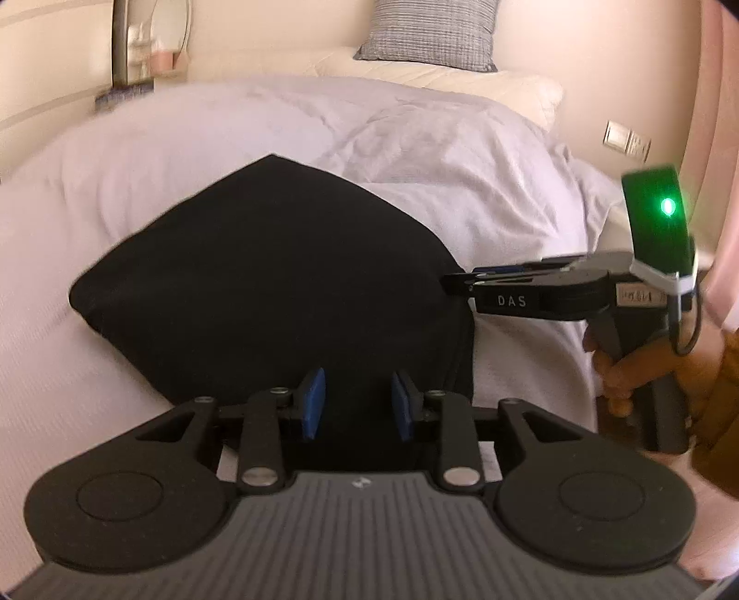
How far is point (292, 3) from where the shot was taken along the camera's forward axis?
1.030 m

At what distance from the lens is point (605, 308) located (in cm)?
14.0

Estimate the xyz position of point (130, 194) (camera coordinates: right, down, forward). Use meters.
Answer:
(-0.275, -0.120, 0.325)

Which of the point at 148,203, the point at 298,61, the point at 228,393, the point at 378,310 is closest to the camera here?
the point at 228,393

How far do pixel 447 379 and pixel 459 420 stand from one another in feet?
0.228

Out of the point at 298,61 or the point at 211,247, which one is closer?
the point at 211,247

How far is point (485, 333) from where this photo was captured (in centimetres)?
19.8

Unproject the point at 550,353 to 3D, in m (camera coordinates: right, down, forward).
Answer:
(0.115, 0.035, 0.186)

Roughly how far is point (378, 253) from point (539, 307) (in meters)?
0.090

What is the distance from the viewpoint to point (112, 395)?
0.490ft

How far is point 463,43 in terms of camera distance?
2.565ft

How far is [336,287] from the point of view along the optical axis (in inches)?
6.81

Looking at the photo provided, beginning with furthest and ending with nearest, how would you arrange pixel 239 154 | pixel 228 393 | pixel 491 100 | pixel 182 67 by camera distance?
pixel 182 67, pixel 491 100, pixel 239 154, pixel 228 393

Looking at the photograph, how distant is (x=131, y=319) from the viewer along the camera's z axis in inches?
5.79

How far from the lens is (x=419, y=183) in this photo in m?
0.402

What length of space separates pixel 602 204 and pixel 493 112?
304 millimetres

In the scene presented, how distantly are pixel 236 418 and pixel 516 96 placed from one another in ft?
3.277

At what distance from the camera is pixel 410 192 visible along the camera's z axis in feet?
1.214

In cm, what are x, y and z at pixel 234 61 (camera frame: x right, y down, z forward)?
(-55.5, -101.2, 115.5)

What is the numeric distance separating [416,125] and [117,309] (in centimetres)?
52.5

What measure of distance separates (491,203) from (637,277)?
0.812 ft

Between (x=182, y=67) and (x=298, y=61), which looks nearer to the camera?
(x=298, y=61)
